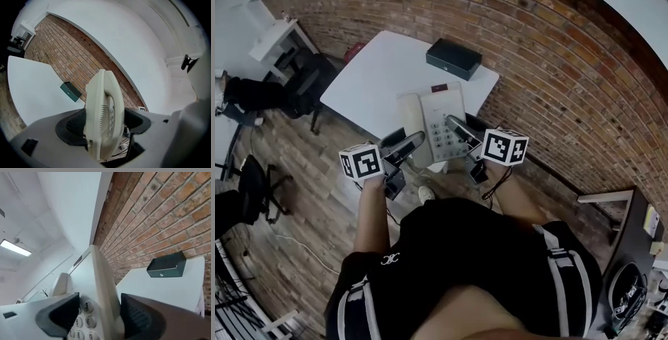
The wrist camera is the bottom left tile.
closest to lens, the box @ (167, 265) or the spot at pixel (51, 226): The box @ (167, 265).
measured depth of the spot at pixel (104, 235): 1.0 m.
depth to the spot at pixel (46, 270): 2.7 m.
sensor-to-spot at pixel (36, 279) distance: 2.4 m.
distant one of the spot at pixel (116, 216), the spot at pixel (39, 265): The spot at pixel (39, 265).
